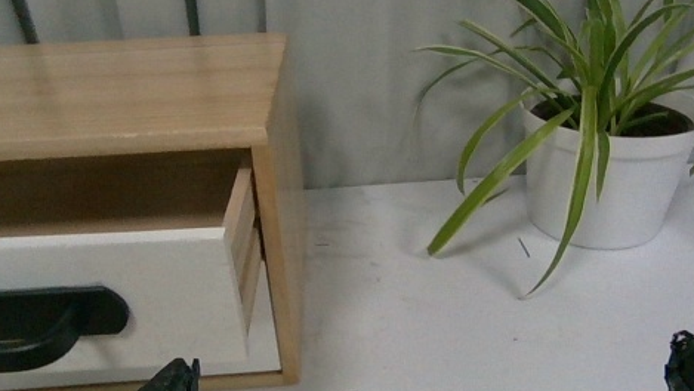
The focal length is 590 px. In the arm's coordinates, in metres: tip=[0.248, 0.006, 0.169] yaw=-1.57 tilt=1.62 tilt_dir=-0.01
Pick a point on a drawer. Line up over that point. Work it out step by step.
Drawer: pixel (170, 274)
Going straight down, the gripper lands: below the picture
Offset right in the picture ~ -0.099 m
Offset up in the picture ~ 0.156 m
Picture right, in the arm's axes = (cos(yaw), sin(yaw)) = (cos(-1.57), sin(-1.57)) = (0.001, -1.000)
Picture up, in the arm's axes = (-sin(yaw), cos(yaw)) = (1.000, 0.001)
Move = offset right * picture right + offset up * picture up = -0.099 * (0.001, -1.000) + 0.156 * (1.000, 0.001) = (0.156, 0.099) m
New position = tip + move = (0.248, 0.006) + (0.156, 0.099) = (0.404, 0.105) m
Length of the move = sqrt(0.156**2 + 0.099**2) = 0.185 m
Lined up before the move (within 0.02 m)? 0.185 >= 0.02, so no
